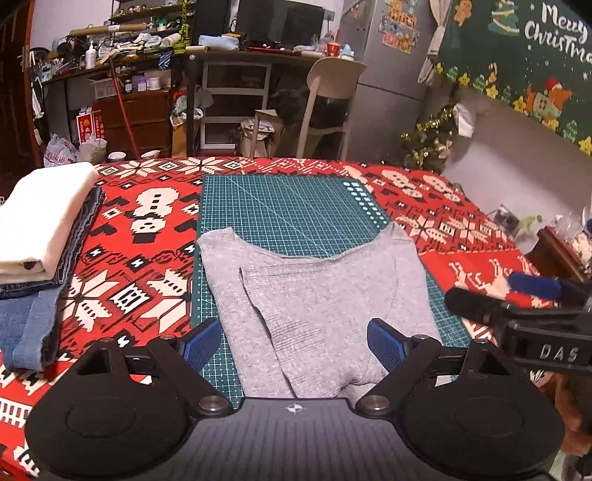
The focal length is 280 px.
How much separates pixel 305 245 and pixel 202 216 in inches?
5.79

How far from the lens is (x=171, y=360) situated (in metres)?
0.078

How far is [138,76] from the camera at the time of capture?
1226mm

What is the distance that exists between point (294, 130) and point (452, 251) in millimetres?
872

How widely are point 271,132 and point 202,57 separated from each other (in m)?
0.667

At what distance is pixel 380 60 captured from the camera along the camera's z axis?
1.264 meters

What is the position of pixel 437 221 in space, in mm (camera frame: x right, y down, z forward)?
(264, -69, 463)

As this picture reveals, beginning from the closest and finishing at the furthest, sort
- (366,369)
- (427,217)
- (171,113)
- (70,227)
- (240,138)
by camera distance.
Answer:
(366,369) < (70,227) < (427,217) < (171,113) < (240,138)

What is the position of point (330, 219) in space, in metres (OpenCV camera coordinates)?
(0.052, -0.058, 0.405)

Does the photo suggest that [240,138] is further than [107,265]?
Yes

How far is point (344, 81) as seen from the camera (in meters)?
0.987

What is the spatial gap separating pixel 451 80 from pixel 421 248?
1.315 meters

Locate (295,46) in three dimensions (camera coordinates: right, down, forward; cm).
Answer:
(0.1, -143.8, 146.5)

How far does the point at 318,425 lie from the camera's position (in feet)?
0.173

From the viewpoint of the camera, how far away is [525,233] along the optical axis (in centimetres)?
95.1

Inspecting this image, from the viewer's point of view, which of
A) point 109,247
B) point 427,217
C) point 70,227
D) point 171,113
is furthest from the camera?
point 171,113

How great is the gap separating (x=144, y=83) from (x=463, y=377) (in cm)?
191.7

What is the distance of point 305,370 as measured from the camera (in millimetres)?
202

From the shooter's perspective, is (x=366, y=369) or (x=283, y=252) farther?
(x=283, y=252)

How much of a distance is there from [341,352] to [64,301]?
291 millimetres

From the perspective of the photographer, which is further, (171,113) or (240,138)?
(240,138)

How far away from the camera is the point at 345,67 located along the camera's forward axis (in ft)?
2.970

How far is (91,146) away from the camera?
51.78 inches
